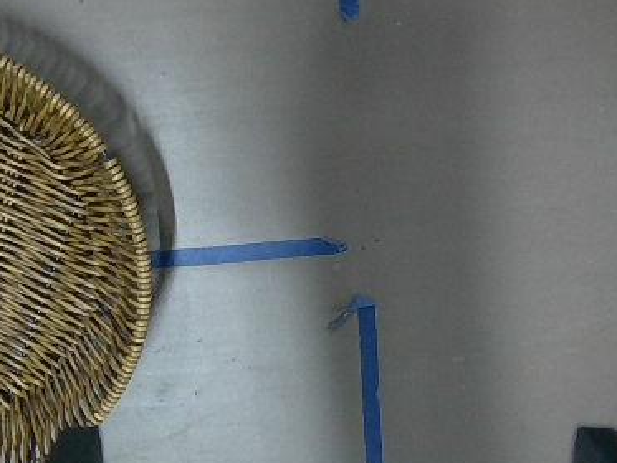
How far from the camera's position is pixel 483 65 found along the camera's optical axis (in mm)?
397

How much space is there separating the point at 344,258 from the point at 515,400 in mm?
130

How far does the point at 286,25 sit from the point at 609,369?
26.4 cm

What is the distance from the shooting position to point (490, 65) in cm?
39.7

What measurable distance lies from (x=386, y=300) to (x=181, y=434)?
14.3cm

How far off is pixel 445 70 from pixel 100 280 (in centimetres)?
21.3

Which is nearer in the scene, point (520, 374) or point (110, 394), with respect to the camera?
point (110, 394)

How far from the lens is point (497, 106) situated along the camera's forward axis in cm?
40.3

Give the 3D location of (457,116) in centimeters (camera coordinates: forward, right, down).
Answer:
(40.3, 7.8, -6.0)

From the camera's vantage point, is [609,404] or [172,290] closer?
[172,290]

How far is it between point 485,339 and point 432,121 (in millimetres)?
128

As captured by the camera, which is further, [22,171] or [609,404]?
[609,404]

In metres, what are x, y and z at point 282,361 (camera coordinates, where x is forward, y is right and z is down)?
(0.437, -0.015, 0.073)

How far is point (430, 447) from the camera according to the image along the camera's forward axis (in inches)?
17.93

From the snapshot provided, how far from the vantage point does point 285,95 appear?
15.57 inches

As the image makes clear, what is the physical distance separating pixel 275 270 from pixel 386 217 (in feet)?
0.219

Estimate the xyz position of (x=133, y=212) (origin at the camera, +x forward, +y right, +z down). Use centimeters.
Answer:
(36.9, -8.6, -0.9)

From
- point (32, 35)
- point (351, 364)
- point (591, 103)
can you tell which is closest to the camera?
point (32, 35)

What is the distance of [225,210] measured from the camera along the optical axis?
0.411 m

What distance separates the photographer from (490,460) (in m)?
0.460

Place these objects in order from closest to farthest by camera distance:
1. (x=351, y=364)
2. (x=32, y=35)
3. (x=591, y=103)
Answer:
(x=32, y=35)
(x=591, y=103)
(x=351, y=364)

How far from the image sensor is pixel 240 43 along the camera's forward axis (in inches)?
15.24

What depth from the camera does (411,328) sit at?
0.434m
